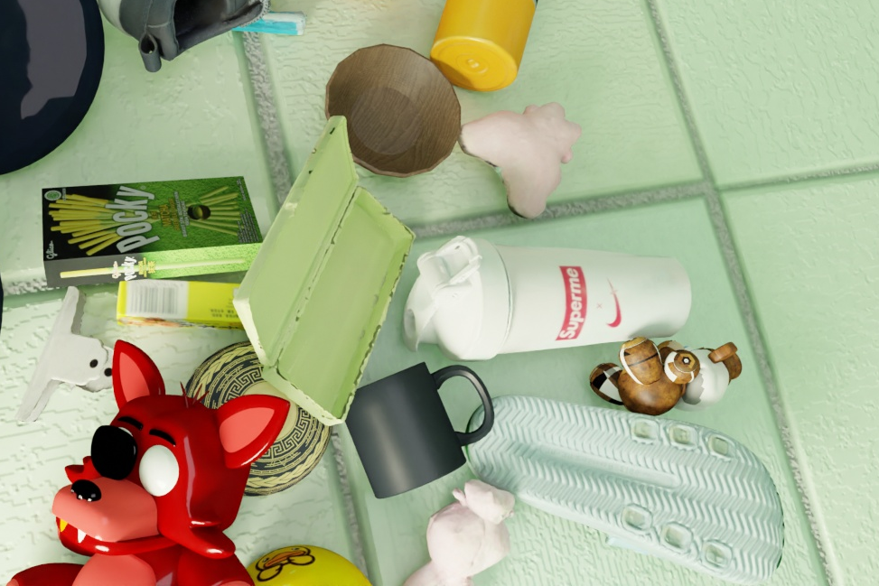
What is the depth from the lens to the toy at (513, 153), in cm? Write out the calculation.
Edges: (465, 123), (540, 214)
Actual size parallel to the image plane ≈ 9.9 cm
Apparent size = √((540 - 465)² + (214 - 123)²) = 118 px
Focal length ≈ 830 px
Distance = focal length × actual size / apparent size = 830 × 9.9 / 118 = 69.6 cm
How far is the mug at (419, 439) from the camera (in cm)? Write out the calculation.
Edges: (356, 449), (490, 395)
Actual size parallel to the image plane ≈ 10.5 cm
Apparent size = √((490 - 356)² + (449 - 395)²) = 144 px
Distance = focal length × actual size / apparent size = 830 × 10.5 / 144 = 60.5 cm
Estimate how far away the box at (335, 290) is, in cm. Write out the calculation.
Edges: (343, 118), (329, 425)
Actual size parallel to the image plane ≈ 21.9 cm
Apparent size = √((343 - 329)² + (425 - 118)²) = 307 px
Distance = focal length × actual size / apparent size = 830 × 21.9 / 307 = 59.2 cm
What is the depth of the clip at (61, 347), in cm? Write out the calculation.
Edges: (76, 287), (22, 421)
Actual size parallel to the image plane ≈ 10.3 cm
Apparent size = √((76 - 22)² + (421 - 287)²) = 144 px
Distance = focal length × actual size / apparent size = 830 × 10.3 / 144 = 59.4 cm
